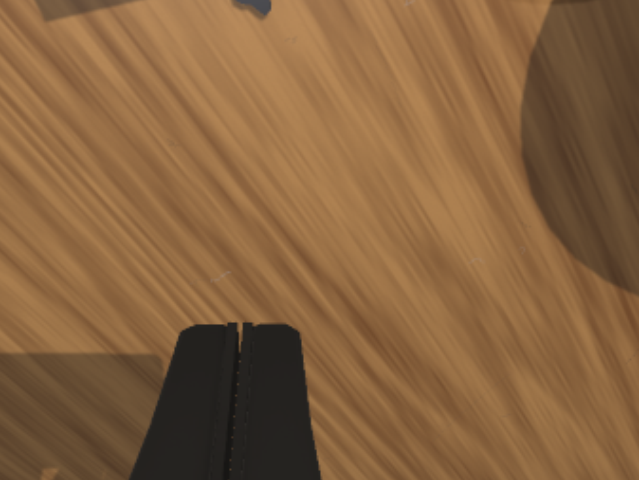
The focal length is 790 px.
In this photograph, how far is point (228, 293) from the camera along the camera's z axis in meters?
0.301

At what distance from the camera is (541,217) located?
0.278 meters

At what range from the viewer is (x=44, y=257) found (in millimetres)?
287

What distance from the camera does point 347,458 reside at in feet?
1.223

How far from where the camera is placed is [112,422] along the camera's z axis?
35.2cm

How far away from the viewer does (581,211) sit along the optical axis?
277 mm

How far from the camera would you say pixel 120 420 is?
1.152ft

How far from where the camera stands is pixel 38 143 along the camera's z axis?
254 mm
